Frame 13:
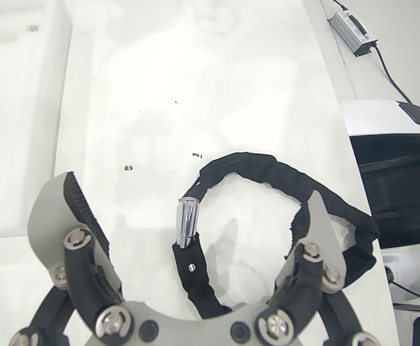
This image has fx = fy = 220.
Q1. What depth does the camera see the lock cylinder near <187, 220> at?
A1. 0.194 metres

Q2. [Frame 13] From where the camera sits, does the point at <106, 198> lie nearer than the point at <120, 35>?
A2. yep

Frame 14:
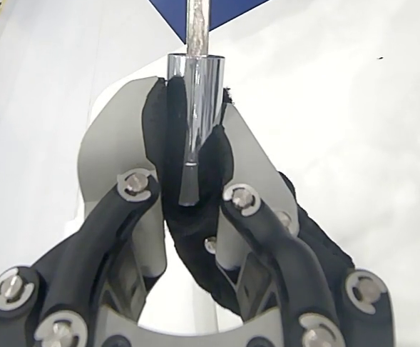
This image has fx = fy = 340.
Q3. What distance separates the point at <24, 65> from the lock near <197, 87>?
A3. 2.861 metres

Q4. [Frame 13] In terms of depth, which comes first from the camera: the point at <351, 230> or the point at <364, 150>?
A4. the point at <351, 230>

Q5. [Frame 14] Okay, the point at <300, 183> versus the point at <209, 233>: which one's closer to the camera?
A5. the point at <209, 233>

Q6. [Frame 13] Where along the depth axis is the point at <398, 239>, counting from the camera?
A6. 0.565 metres

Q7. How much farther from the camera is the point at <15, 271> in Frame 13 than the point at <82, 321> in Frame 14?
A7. 0.124 metres

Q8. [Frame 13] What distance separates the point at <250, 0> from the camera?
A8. 0.358 metres

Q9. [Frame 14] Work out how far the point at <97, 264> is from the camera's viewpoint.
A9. 0.074 metres

